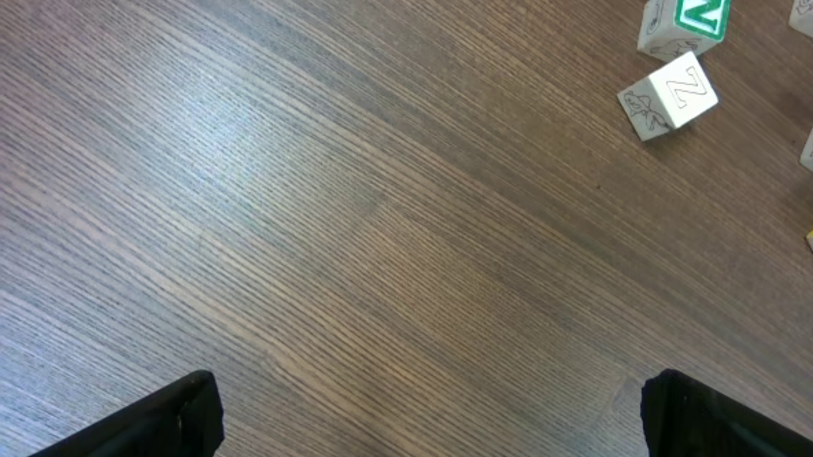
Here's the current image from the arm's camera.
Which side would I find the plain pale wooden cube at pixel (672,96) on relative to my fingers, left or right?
right
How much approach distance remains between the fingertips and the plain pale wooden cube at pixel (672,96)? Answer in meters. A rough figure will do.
0.16 m
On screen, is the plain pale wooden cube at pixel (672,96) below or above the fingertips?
above
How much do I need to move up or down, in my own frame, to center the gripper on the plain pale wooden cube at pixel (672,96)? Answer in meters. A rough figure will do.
up 0.04 m
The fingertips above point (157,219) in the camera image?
no
